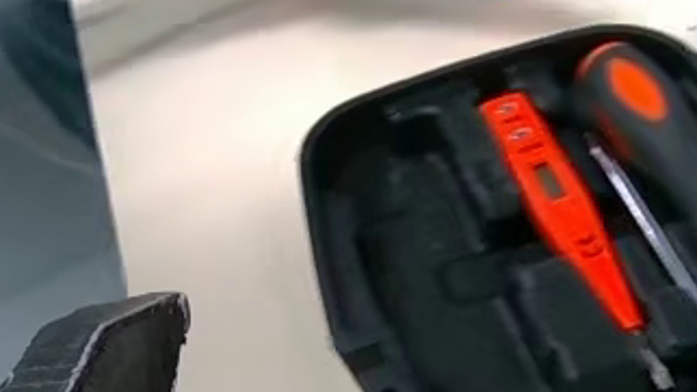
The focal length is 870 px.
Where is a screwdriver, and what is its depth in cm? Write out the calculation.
Location: (561, 204)
Endpoints: (540, 231), (592, 201)
Size in pixels = sqrt((592 - 540)^2 + (231 - 201)^2) = 60 px
Actual size: about 1.9 cm
Depth = focal length * actual size / size in pixels = 870 * 1.9 / 60 = 27.6 cm
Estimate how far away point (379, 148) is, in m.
0.301
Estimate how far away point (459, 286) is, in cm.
26.6
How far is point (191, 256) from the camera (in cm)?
29.7
